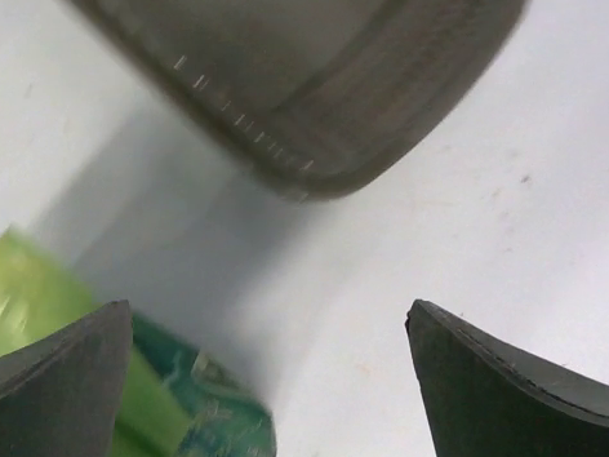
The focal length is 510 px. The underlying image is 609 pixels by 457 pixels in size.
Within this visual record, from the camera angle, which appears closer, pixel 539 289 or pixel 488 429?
pixel 488 429

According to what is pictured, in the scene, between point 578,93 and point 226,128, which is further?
point 578,93

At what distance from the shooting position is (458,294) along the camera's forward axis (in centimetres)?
42.3

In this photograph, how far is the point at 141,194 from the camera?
0.392 m

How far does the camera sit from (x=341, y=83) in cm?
35.2

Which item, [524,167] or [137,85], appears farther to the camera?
[524,167]

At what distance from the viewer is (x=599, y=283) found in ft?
1.451

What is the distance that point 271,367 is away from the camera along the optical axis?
0.396 m

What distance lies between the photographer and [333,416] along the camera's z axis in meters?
0.399

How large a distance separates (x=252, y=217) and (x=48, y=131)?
0.568 ft

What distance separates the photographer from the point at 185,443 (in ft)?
0.811

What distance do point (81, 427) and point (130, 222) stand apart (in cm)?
29.9

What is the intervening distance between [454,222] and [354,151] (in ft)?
0.442

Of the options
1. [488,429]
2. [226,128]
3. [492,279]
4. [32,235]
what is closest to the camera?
[488,429]

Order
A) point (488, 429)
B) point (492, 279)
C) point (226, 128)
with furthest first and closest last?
point (492, 279), point (226, 128), point (488, 429)

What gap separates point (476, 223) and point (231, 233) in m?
0.204

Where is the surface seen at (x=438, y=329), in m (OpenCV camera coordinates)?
(0.033, 0.025, 0.125)

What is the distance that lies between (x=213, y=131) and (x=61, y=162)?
0.135m

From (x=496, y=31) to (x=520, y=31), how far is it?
0.374 feet

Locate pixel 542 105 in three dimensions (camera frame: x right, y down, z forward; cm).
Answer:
(20.3, -10.5, 44.8)

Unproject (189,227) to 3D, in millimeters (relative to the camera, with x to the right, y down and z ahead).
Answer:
(-92, 0, 395)

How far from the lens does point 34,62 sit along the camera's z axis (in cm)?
38.7

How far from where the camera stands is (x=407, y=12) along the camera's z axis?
36.0 centimetres
